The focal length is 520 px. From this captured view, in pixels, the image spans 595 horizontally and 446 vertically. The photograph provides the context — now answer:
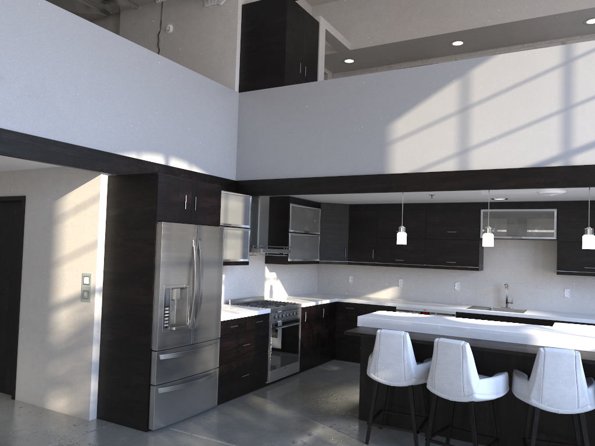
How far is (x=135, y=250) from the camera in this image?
4.48 metres

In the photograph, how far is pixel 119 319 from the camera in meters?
4.53

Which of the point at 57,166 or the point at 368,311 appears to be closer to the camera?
the point at 57,166

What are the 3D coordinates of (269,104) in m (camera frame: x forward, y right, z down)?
(6.18, -0.34, -1.52)

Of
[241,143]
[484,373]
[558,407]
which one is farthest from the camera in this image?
[241,143]

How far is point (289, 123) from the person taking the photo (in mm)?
6025

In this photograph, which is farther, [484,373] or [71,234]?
[71,234]

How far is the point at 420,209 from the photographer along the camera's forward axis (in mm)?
7236

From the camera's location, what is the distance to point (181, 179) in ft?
15.2

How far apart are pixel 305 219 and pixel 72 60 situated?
3.74 metres

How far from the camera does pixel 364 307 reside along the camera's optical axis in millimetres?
7219

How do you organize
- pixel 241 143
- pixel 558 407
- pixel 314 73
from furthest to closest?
pixel 314 73 → pixel 241 143 → pixel 558 407

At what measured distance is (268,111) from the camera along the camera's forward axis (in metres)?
6.18

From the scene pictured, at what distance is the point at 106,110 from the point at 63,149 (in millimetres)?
616

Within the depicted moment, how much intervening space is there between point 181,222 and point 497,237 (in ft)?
13.8

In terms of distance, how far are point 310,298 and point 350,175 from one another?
7.77ft

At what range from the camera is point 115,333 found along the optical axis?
4.54m

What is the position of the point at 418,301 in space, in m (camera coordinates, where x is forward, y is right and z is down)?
(7.35, 1.73, 1.01)

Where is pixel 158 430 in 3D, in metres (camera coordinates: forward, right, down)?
(4.36, -1.18, 1.69)

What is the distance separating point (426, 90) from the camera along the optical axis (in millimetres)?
5244

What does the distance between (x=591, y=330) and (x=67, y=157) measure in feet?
15.3

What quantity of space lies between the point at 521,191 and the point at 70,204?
15.3ft
